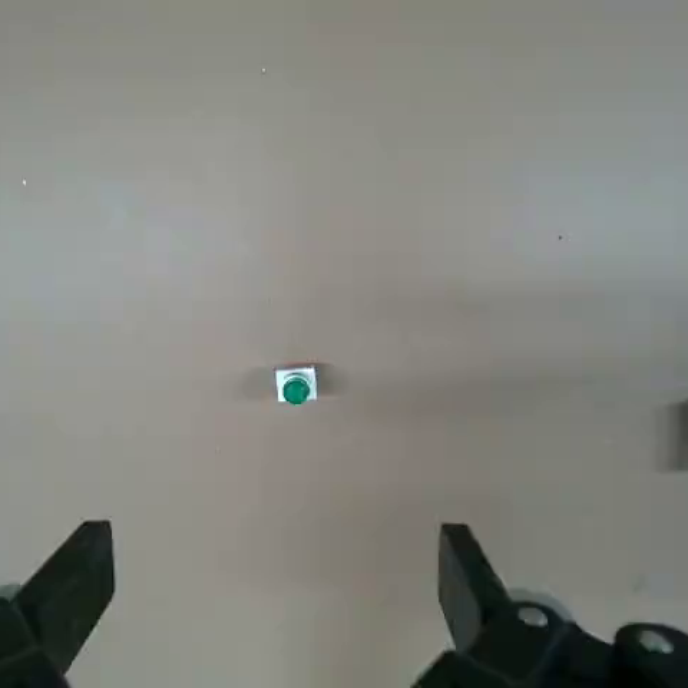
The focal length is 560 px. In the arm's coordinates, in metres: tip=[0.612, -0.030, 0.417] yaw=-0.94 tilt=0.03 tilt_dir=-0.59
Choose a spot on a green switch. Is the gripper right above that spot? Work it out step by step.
Green switch: pixel (294, 387)
Going straight down, the gripper lands at: (297, 354)
Offset right in the image ≈ -0.002 m
Offset up in the image ≈ -0.022 m
Image right, in the arm's axes = (cos(yaw), sin(yaw)) = (cos(-0.94), sin(-0.94)) = (0.590, -0.808)
Image up, in the arm's axes = (-sin(yaw), cos(yaw)) = (0.808, 0.590)
Move = offset right · image right + offset up · image up = -0.002 · (0.590, -0.808) + (-0.022) · (0.808, 0.590) = (-0.019, -0.011) m
Goal = tip + move = (0.612, -0.030) + (-0.019, -0.011) = (0.593, -0.041) m
Length of the move = √((-0.019)² + (-0.011)²) = 0.022 m
Lined up (within 0.02 m)? 0.022 ≥ 0.02, so no
